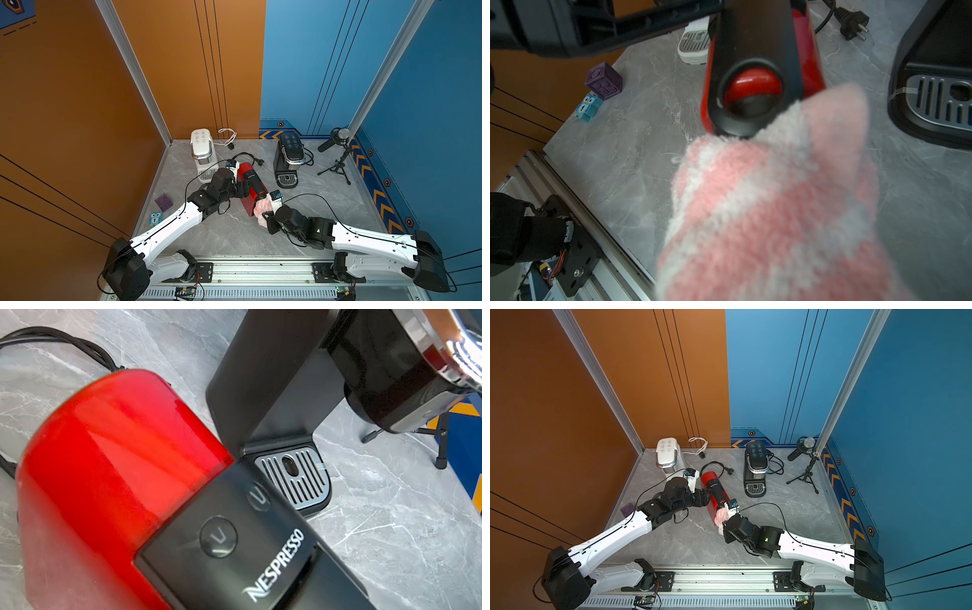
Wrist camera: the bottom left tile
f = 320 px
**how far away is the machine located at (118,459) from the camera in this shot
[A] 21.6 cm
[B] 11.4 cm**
B

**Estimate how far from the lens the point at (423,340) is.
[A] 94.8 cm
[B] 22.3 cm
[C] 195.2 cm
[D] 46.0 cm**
B

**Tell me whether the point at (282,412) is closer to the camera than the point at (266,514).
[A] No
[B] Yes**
A

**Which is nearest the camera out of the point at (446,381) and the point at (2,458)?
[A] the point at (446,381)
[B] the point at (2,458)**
A

